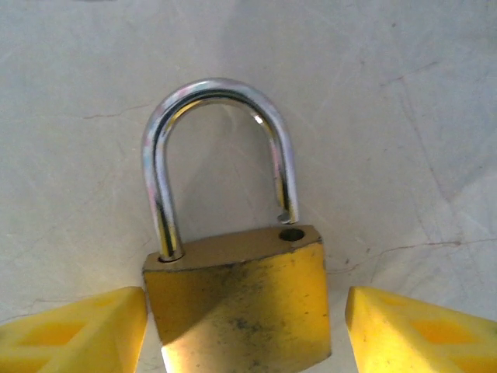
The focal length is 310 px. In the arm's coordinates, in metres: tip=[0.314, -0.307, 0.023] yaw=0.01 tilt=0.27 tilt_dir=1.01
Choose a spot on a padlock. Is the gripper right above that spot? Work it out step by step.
Padlock: pixel (238, 299)
Spot straight below the gripper: (246, 303)
Error right in the image: about -0.004 m
Error up in the image: about 0.010 m
Image right, in the arm's axes = (cos(yaw), sin(yaw)) = (cos(0.01), sin(0.01)) = (1.000, 0.010)
Image up, in the arm's axes = (-sin(yaw), cos(yaw)) = (-0.010, 1.000)
Move = error right * image right + error up * image up = -0.004 * (1.000, 0.010) + 0.010 * (-0.010, 1.000) = (-0.004, 0.010) m
Goal = tip + move = (0.314, -0.307) + (-0.004, 0.010) = (0.310, -0.297) m
Distance to move = sqrt((-0.004)^2 + 0.010^2) = 0.011 m
Lined up (within 0.02 m)? 0.011 < 0.02, so yes
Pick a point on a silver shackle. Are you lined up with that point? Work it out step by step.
Silver shackle: pixel (216, 89)
Spot straight below the gripper: (246, 303)
Error right in the image: about -0.007 m
Error up in the image: about 0.062 m
Image right, in the arm's axes = (cos(yaw), sin(yaw)) = (cos(0.01), sin(0.01)) = (1.000, 0.010)
Image up, in the arm's axes = (-sin(yaw), cos(yaw)) = (-0.010, 1.000)
Move = error right * image right + error up * image up = -0.007 * (1.000, 0.010) + 0.062 * (-0.010, 1.000) = (-0.008, 0.062) m
Goal = tip + move = (0.314, -0.307) + (-0.008, 0.062) = (0.306, -0.245) m
Distance to move = sqrt((-0.008)^2 + 0.062^2) = 0.063 m
Lined up (within 0.02 m)? 0.063 >= 0.02, so no
